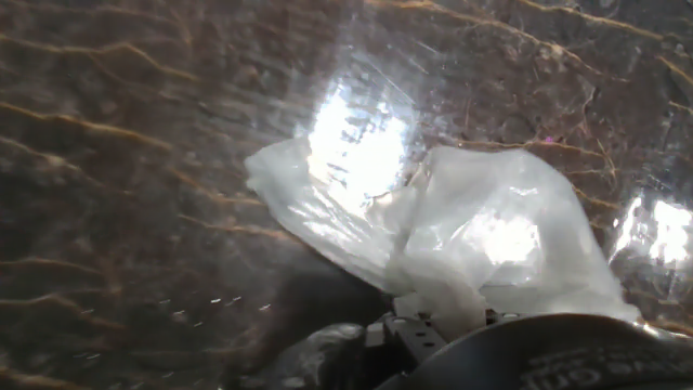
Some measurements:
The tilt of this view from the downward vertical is 2 deg.
